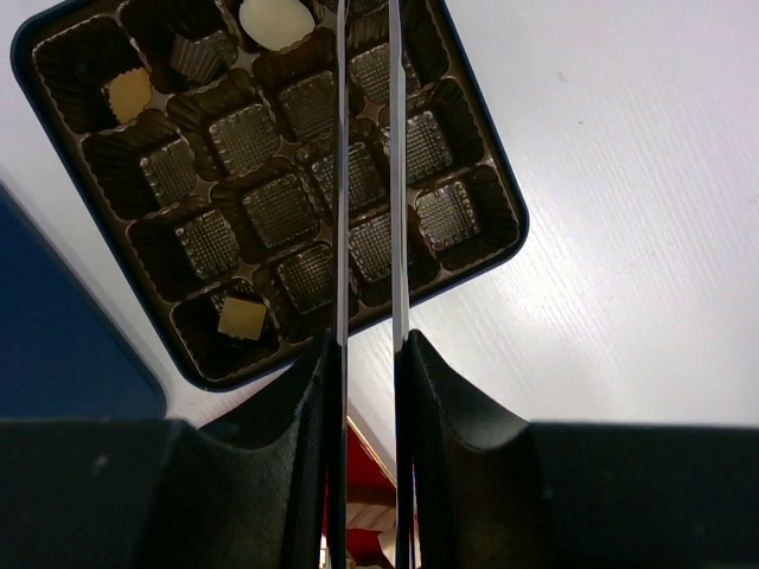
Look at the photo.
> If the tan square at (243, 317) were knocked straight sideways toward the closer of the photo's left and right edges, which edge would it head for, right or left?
left
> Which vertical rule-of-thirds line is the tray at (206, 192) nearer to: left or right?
left
